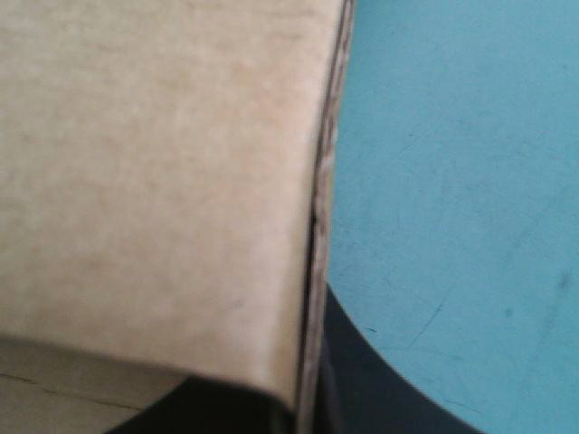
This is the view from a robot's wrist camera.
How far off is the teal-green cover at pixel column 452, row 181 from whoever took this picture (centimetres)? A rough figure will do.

I'd say 27 centimetres.

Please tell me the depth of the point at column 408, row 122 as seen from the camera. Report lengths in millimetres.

About 282 millimetres from the camera.

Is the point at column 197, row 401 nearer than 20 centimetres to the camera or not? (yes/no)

yes

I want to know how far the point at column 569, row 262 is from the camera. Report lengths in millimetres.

It's 251 millimetres away.

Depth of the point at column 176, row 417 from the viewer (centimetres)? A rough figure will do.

Close to 6 centimetres.

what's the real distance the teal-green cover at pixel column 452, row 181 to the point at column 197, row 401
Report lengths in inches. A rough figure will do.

Somewhere around 9 inches.

